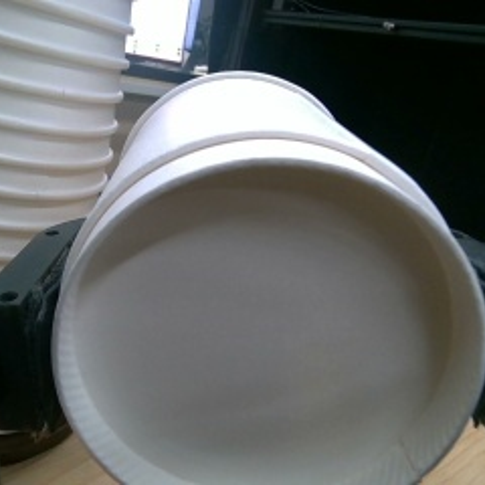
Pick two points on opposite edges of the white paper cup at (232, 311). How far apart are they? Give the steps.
Actual span ≈ 6.7 cm
Endpoints: (57, 311), (483, 311)
Apparent span = 483 − 57 = 426 px
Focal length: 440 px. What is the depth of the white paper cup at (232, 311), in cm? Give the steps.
Distance from the camera = focal length × actual span / apparent span = 440 × 6.7 / 426 = 6.9 cm
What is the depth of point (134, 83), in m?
1.587
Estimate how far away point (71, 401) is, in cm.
7.4
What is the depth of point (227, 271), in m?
0.070
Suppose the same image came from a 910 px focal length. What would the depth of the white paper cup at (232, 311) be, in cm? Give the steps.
Distance from the camera = focal length × actual span / apparent span = 910 × 6.7 / 426 = 14.3 cm
